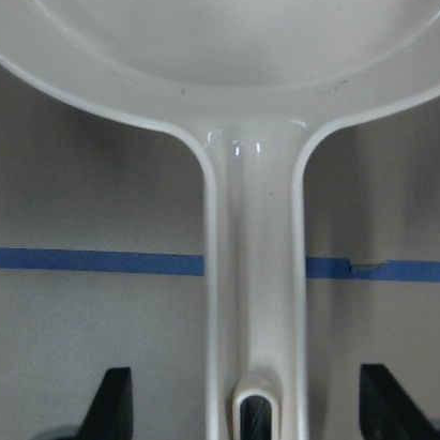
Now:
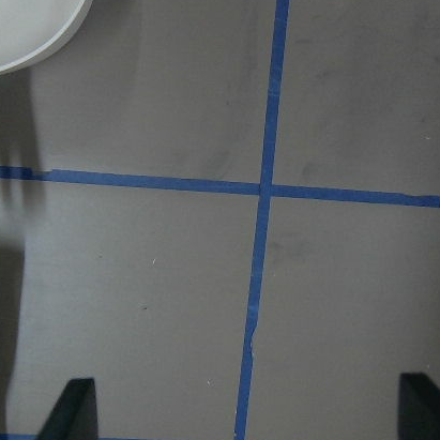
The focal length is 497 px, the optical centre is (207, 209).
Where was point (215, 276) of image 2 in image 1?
out of view
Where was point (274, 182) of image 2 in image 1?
out of view
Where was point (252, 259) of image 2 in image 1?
out of view
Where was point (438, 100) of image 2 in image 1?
out of view
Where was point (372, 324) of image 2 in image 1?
out of view
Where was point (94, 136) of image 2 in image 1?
out of view
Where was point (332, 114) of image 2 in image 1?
out of view
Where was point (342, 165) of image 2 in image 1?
out of view
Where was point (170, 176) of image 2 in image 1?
out of view
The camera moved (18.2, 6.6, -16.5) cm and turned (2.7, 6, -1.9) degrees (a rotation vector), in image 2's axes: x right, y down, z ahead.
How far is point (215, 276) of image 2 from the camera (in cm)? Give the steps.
Same point in image 1: out of view, so can't triangulate
Estimated depth ≈ 41.4 cm
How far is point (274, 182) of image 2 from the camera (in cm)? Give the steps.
Same point in image 1: out of view, so can't triangulate
Estimated depth ≈ 40.2 cm
